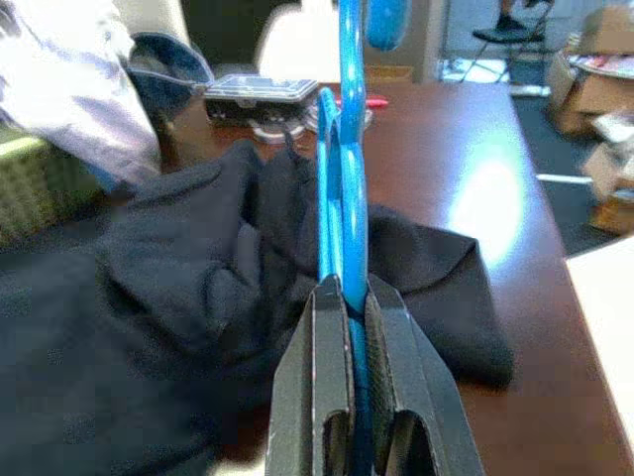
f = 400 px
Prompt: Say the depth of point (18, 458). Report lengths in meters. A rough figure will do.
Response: approx. 0.15 meters

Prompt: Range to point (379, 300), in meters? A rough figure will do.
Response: approx. 0.09 meters

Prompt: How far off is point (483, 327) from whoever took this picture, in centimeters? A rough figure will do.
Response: approx. 21 centimeters

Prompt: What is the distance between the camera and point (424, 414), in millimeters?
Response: approx. 64 millimeters

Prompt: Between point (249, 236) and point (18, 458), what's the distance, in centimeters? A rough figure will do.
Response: approx. 13 centimeters

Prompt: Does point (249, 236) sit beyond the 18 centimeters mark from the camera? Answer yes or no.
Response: yes

